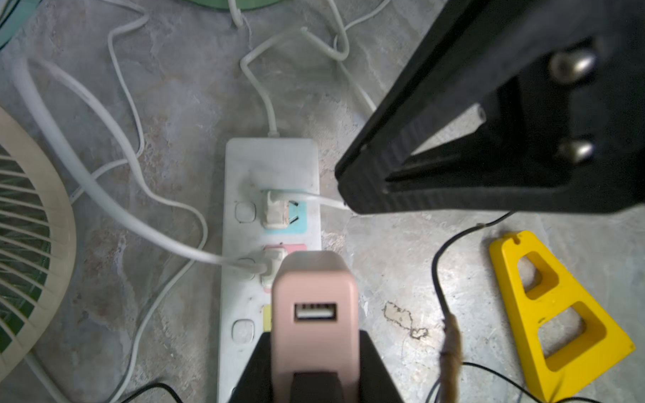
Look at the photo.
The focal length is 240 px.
Is it more than 14 inches from the camera to the point at (267, 51)?
no

What's the distance between the point at (326, 90) and the pink USB adapter @ (315, 307)? Answer in inches.
8.8 inches

Tell me the distance from the viewpoint to the point at (442, 58). Answer in inches.
2.6 inches

The pink USB adapter @ (315, 307) and the point at (268, 102): which one is nearer to the camera?
the pink USB adapter @ (315, 307)

Quick one: depth of the point at (169, 46)? Answer in inches.
9.4 inches

Could you estimate how far the point at (326, 90) is from the camera? Answer in inches.
9.8 inches

In this picture, how far from the camera is the point at (575, 317)? Answer in inches.
9.1 inches

What's the range from the camera to the point at (282, 12)? Answer in inches.
10.2 inches

